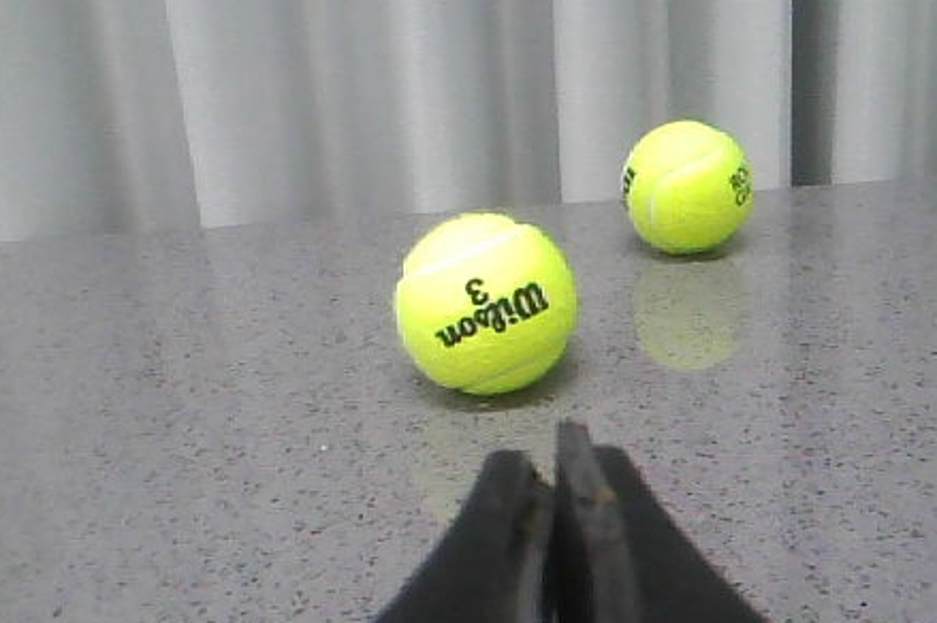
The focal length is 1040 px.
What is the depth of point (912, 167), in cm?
69.0
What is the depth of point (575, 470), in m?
0.112
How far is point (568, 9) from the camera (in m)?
0.638
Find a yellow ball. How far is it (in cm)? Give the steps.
Pixel: (485, 299)
Edge pixels: (401, 278), (570, 331)
Span in the image = sqrt((570 - 401)**2 + (331 - 278)**2) = 177 px
Physical span ~ 6.5 cm
Depth = focal length * physical span / span in the image = 1040 * 6.5 / 177 = 38.2 cm
